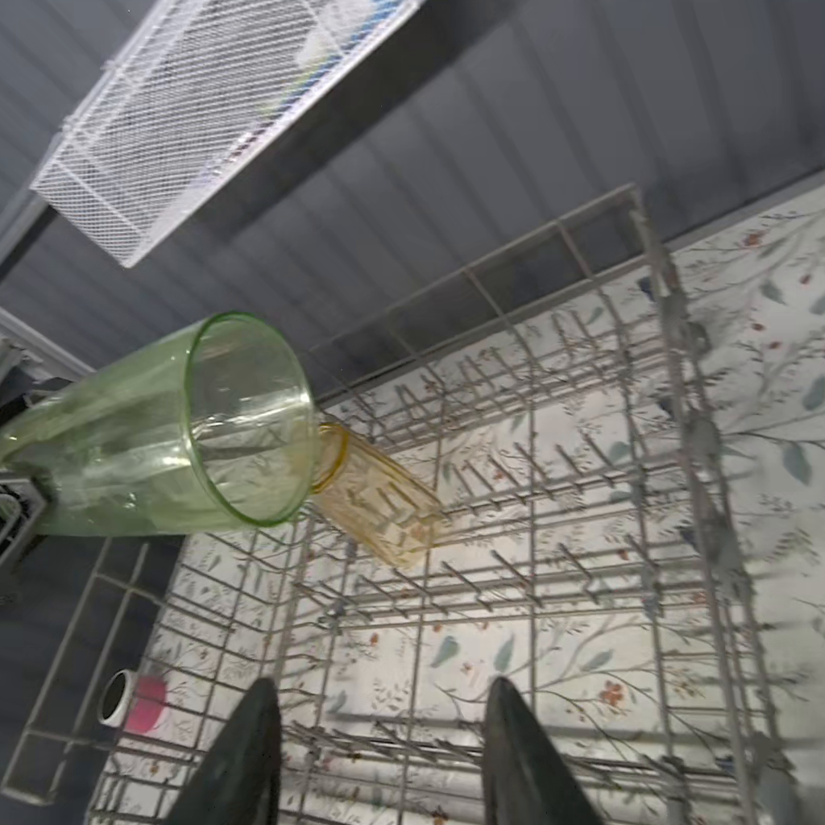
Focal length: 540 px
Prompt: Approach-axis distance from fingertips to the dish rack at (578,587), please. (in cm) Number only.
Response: 26.5

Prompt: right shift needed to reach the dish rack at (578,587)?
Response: yes

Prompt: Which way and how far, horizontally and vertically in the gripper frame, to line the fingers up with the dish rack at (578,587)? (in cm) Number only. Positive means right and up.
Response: [16.5, -24.2]

